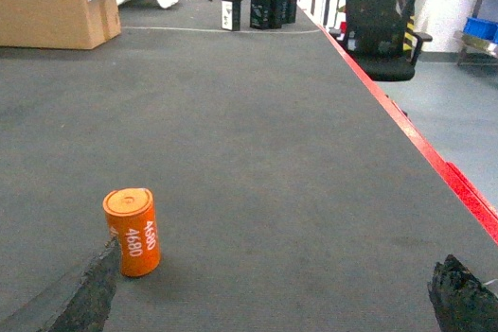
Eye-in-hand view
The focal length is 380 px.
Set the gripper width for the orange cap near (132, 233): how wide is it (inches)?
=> That'd be about 1.5 in.
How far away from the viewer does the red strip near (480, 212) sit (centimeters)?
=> That's 48.5 cm.
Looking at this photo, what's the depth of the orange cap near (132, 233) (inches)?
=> Roughly 13.5 in.
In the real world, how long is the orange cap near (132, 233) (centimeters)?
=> 8.8 cm.
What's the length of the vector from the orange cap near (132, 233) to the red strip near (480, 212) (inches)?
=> ~17.0 in
